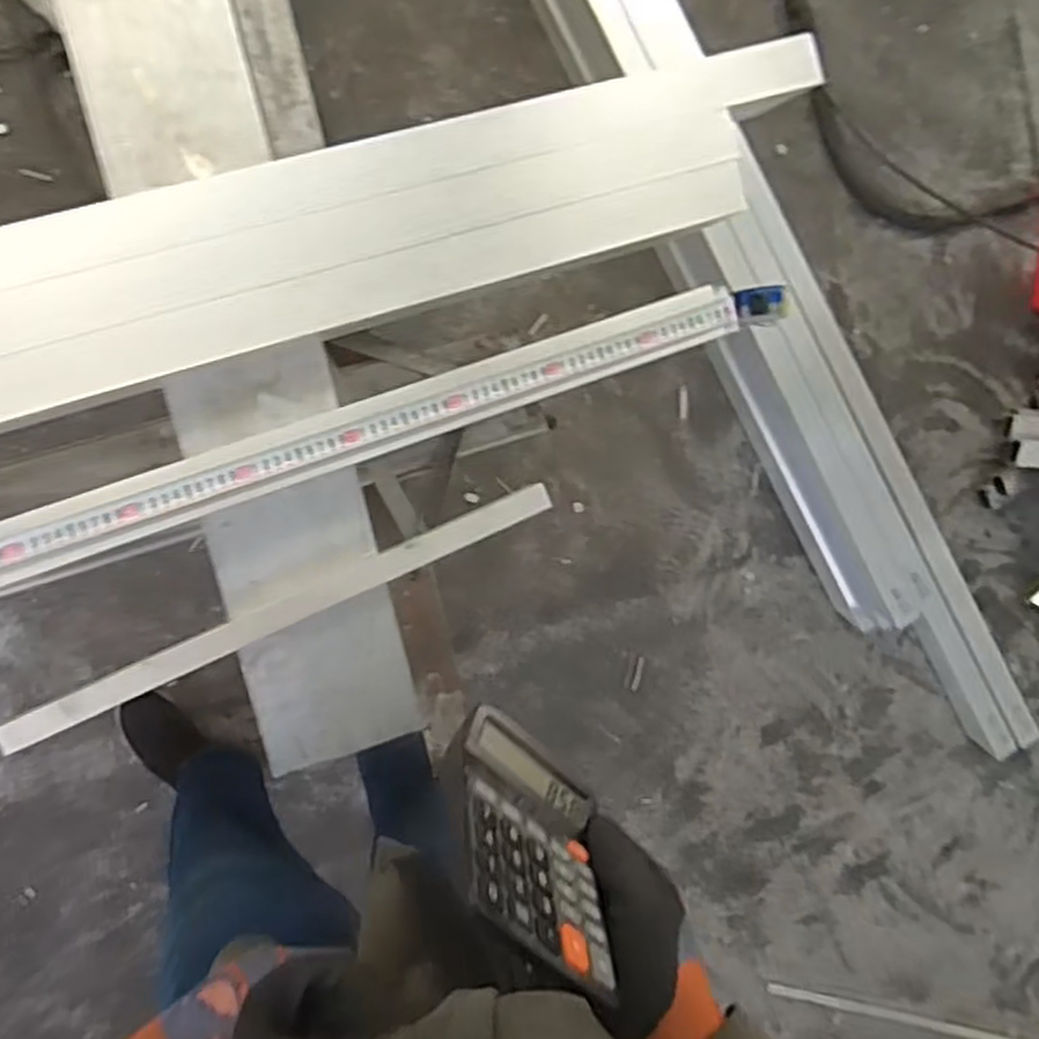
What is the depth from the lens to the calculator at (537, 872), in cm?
46.6
